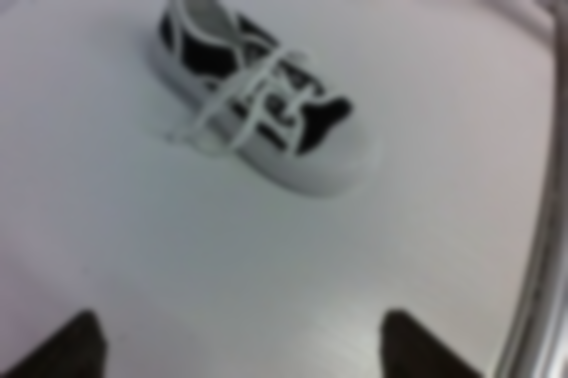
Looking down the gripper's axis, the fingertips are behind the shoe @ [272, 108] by 227 millimeters.
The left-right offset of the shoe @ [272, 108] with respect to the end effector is 22 millimeters right.
